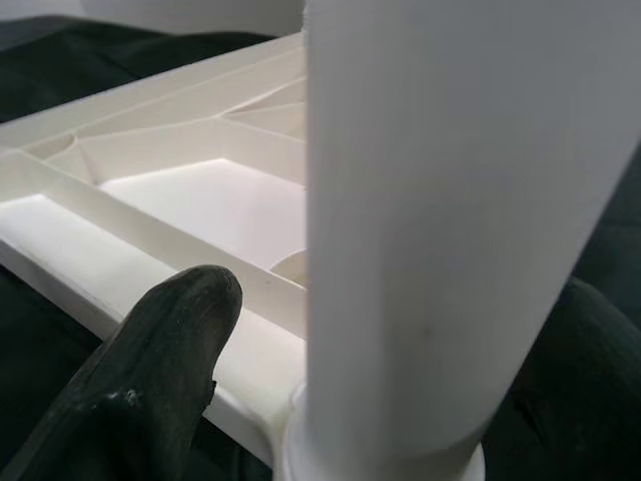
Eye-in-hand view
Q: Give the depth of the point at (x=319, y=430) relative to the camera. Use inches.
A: around 3.1 in
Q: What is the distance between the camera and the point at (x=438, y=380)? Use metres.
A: around 0.060 m
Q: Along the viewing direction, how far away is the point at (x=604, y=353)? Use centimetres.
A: around 6.1 cm
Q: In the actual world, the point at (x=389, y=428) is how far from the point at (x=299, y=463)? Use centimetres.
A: around 3.0 cm
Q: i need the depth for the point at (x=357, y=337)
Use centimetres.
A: around 6.1 cm
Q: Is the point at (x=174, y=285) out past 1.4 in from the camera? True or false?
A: true
